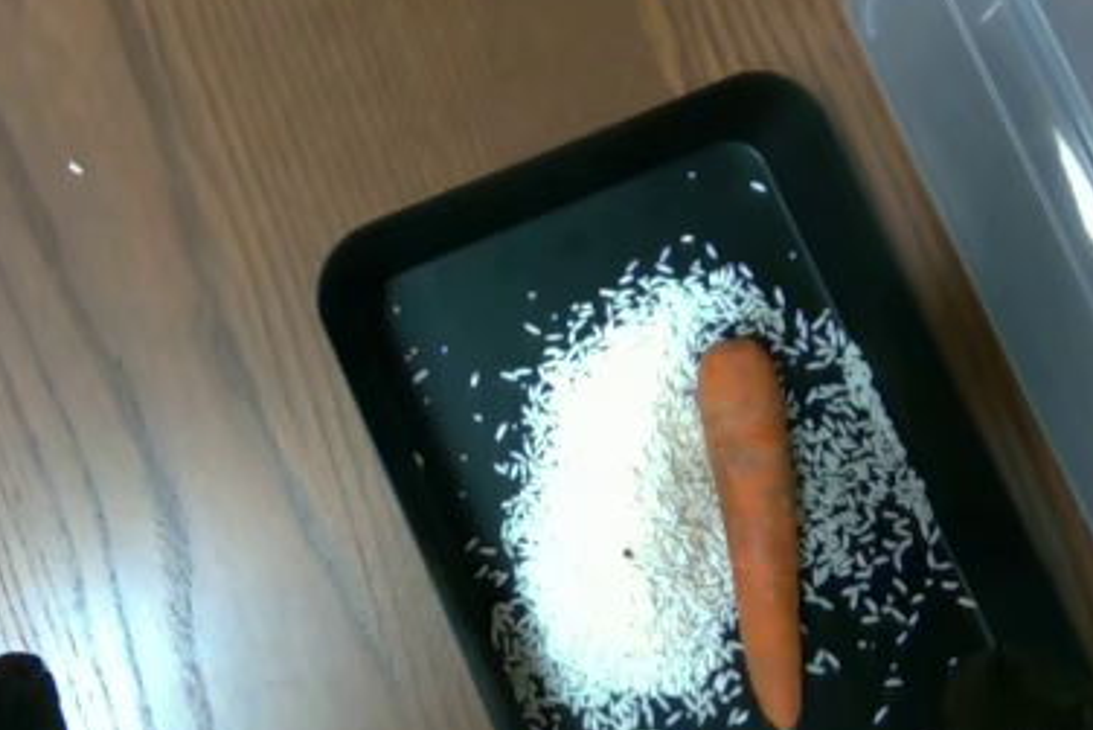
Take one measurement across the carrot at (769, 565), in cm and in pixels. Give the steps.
Physical size ≈ 13.6 cm
Opposite edges: (732, 342), (796, 724)
Size in the image = √((796 − 732)² + (724 − 342)²) = 387 px
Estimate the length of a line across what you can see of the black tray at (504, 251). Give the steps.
Physical size ≈ 20.0 cm
Opposite edges: (461, 642), (969, 425)
Size in the image = √((969 − 461)² + (642 − 425)²) = 552 px
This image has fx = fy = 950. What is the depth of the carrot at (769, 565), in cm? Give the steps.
Depth = focal length × physical size ÷ size in the image = 950 × 13.6 ÷ 387 = 33.4 cm
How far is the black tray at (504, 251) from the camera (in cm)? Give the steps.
Depth = focal length × physical size ÷ size in the image = 950 × 20.0 ÷ 552 = 34.4 cm
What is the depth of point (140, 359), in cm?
34.6
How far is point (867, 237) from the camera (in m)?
0.345
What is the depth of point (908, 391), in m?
0.349
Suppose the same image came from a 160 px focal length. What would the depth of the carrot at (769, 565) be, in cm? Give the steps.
Depth = focal length × physical size ÷ size in the image = 160 × 13.6 ÷ 387 = 5.6 cm
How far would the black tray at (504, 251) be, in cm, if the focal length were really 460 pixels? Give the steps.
Depth = focal length × physical size ÷ size in the image = 460 × 20.0 ÷ 552 = 16.7 cm
